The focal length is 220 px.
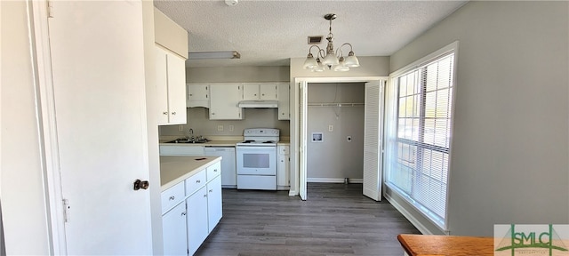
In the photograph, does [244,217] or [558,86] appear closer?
[558,86]

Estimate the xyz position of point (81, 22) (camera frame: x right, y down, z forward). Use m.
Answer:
(-0.91, -0.47, 1.00)

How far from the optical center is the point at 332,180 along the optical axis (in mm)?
4508

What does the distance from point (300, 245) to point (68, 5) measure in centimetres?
249

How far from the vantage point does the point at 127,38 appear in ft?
4.11

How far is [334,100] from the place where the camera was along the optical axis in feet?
14.3

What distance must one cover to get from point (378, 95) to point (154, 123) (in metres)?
3.05

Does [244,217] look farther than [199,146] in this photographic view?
No

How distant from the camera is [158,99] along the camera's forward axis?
6.21 feet

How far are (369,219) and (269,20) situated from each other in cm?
268

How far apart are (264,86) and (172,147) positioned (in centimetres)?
203

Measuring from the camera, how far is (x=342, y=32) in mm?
2494

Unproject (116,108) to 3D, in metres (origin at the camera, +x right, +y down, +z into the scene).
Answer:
(-0.89, -0.11, 1.19)

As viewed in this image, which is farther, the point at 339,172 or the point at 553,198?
the point at 339,172

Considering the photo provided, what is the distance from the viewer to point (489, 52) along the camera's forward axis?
5.33ft

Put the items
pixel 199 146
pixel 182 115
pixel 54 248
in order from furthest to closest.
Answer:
1. pixel 199 146
2. pixel 182 115
3. pixel 54 248

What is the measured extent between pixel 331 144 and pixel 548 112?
10.8ft

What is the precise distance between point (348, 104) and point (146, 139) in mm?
3629

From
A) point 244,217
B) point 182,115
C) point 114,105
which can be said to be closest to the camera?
point 114,105

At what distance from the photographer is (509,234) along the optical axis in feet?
3.31

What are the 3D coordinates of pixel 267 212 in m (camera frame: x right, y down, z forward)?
(-0.25, 1.19, 3.16)

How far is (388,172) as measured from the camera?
350 centimetres

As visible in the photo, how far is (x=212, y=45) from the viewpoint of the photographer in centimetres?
298
